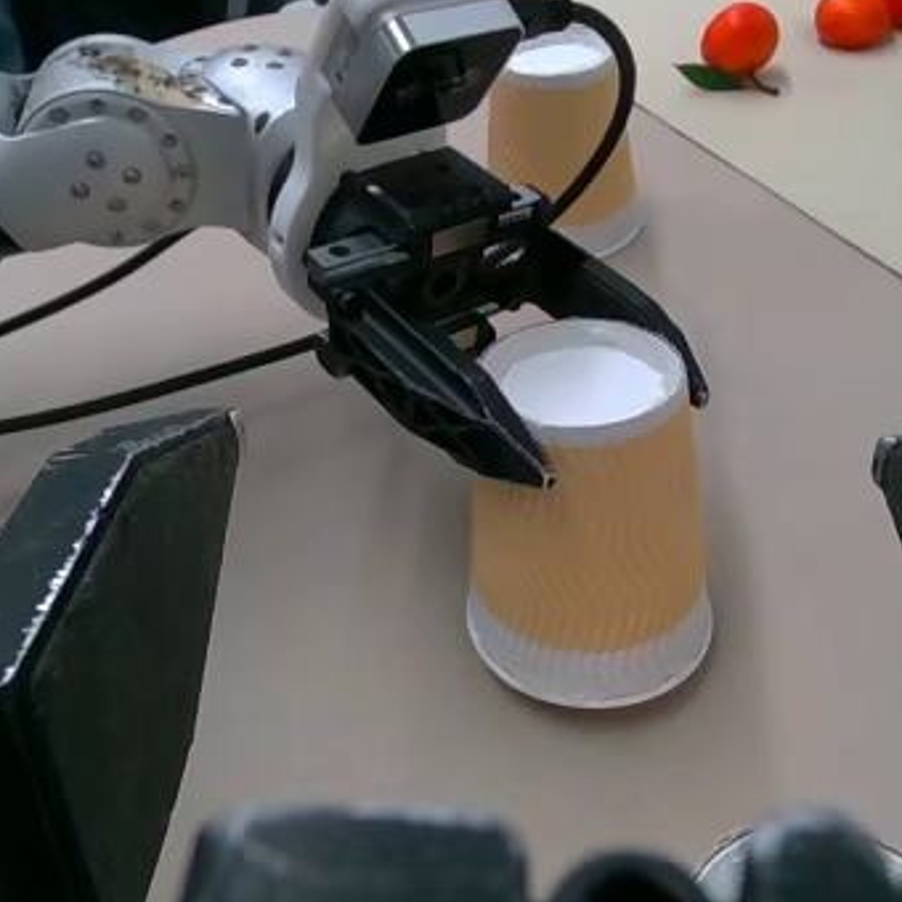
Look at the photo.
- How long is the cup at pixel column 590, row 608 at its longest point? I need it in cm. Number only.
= 10.4
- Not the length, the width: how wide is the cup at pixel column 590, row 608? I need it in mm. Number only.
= 61
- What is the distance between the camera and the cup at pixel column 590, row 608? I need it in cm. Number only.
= 27.2
